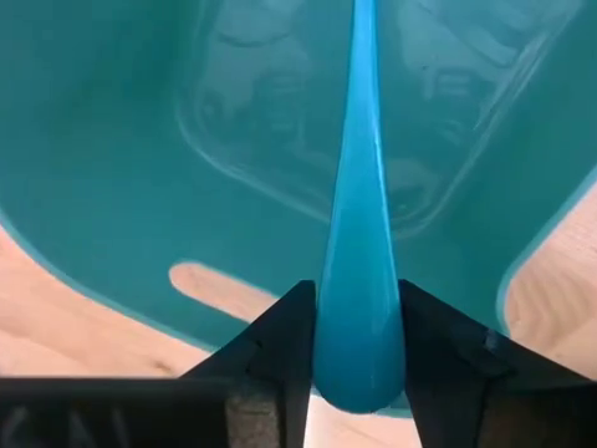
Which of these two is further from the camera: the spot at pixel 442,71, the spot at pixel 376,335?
the spot at pixel 442,71
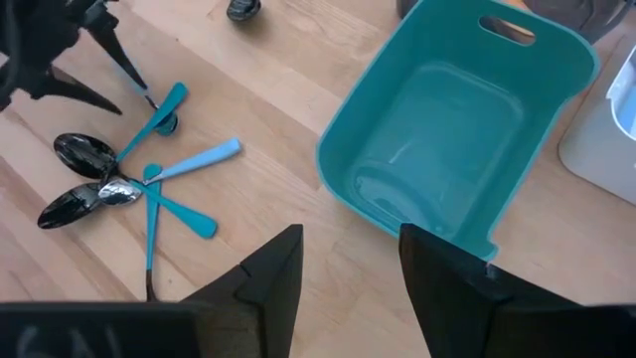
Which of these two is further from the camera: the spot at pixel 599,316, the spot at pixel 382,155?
the spot at pixel 382,155
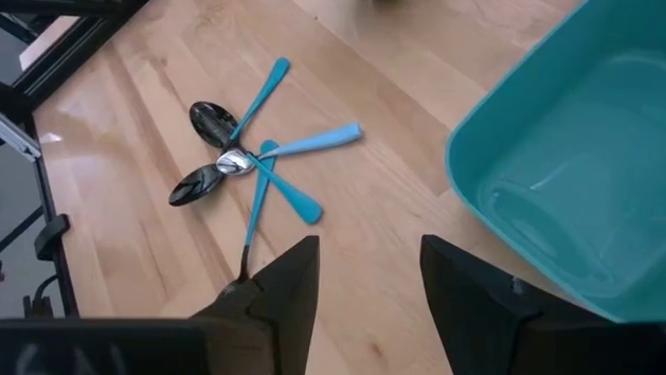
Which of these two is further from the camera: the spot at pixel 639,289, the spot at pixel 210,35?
the spot at pixel 210,35
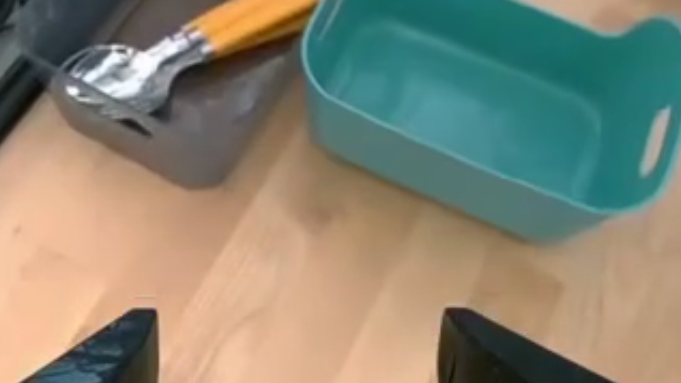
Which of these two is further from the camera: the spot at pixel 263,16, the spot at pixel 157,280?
the spot at pixel 263,16
